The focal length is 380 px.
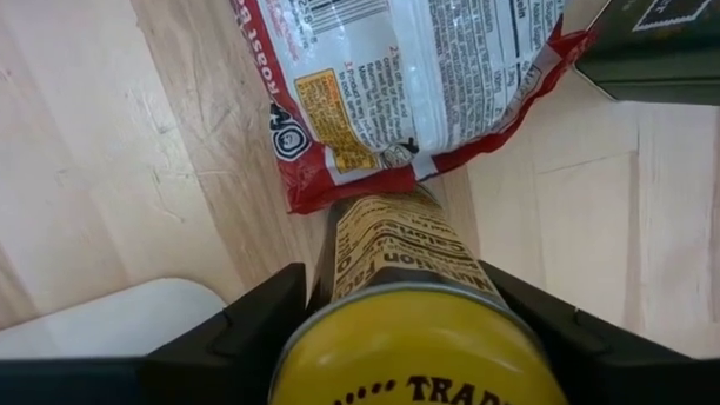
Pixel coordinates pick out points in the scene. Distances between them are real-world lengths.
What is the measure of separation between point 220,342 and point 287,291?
0.023m

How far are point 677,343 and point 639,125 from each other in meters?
0.117

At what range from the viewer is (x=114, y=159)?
5.74 inches

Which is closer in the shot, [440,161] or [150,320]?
[440,161]

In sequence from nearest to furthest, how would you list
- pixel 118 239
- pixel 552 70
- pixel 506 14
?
pixel 506 14 → pixel 552 70 → pixel 118 239

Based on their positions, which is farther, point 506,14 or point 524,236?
point 524,236

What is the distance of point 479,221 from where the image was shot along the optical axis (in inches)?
6.45

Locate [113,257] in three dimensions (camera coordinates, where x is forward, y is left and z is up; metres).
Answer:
(0.157, 0.103, -0.023)

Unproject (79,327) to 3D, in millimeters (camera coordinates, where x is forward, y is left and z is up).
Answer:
(163, 123, -55)

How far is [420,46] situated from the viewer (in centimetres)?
10.3

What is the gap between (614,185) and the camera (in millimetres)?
163

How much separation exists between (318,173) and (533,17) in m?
0.080

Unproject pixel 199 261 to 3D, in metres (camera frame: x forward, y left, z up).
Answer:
(0.160, 0.068, -0.025)

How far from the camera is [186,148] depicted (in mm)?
147

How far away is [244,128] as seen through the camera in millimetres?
146

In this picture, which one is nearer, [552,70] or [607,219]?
[552,70]

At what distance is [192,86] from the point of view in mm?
140

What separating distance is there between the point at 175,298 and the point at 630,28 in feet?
0.638

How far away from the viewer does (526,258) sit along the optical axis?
17.1 cm

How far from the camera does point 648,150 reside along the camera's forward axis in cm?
16.0

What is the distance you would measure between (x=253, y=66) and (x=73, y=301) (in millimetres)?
128

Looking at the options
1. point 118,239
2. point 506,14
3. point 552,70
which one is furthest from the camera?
point 118,239

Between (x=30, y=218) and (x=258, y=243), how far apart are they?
0.091 meters
